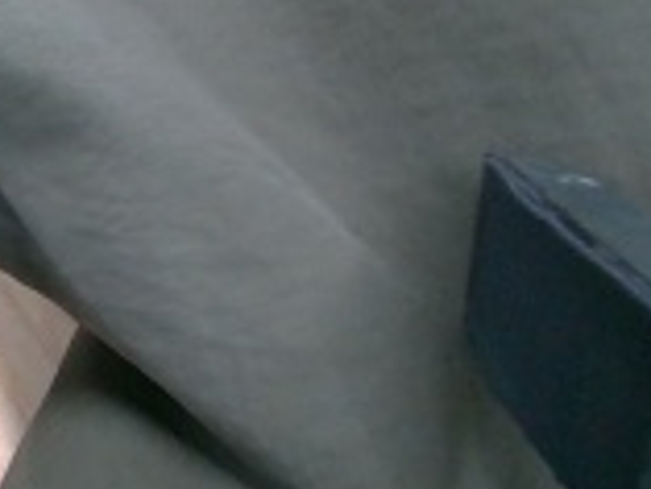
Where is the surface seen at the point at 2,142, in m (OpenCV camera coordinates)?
(-0.036, -0.011, 0.095)

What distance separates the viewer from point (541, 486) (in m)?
0.102

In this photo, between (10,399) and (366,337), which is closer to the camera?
(366,337)

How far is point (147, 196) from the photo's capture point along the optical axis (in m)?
0.098

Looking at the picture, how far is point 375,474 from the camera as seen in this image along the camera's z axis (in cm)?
10.1

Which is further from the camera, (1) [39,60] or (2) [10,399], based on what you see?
(2) [10,399]

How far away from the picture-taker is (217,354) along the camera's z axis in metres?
0.098

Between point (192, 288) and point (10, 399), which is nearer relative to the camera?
point (192, 288)

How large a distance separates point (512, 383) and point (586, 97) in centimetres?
3.4

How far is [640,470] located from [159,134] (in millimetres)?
55

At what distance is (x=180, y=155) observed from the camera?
9.9 centimetres

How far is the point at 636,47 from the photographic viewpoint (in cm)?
10.5

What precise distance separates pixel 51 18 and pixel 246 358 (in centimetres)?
4.3

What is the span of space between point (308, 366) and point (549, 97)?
41 millimetres

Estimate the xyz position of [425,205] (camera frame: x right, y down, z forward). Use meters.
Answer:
(0.011, -0.005, 0.112)

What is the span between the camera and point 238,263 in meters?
0.100

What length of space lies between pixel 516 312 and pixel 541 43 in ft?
0.106

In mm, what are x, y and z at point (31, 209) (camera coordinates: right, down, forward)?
(-32, -4, 96)

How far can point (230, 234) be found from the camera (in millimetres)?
100

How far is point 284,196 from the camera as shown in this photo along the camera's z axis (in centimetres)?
10.3

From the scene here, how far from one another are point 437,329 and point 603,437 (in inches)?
1.21
